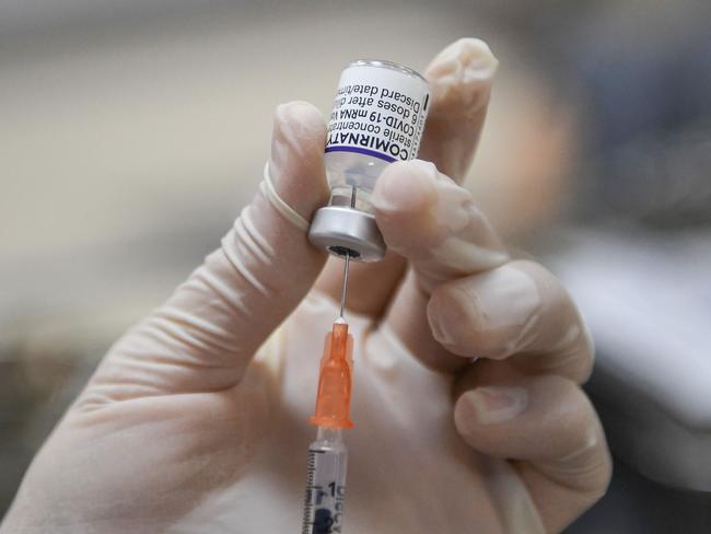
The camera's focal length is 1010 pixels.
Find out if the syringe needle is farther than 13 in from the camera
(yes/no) No.
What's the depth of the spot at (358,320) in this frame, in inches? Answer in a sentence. Measured from the camera, the spot at (358,320) is 9.0 in away.
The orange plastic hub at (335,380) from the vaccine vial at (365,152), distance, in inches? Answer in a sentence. In the real scene, the orange plastic hub at (335,380) and the vaccine vial at (365,152) are separated by 1.6 in, point to point.
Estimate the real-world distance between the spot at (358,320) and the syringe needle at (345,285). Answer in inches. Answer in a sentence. Measured in 3D, the distance from the spot at (358,320) to the syringe needle at (345,285) is 1.7 in.
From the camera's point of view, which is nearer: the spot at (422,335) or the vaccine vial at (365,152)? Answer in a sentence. Between the spot at (422,335) and the vaccine vial at (365,152), the one closer to the camera is the vaccine vial at (365,152).
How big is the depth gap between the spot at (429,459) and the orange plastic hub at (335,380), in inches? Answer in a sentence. The range offset of the spot at (429,459) beyond the orange plastic hub at (335,380) is 1.2 in.
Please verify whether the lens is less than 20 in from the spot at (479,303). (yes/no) Yes.
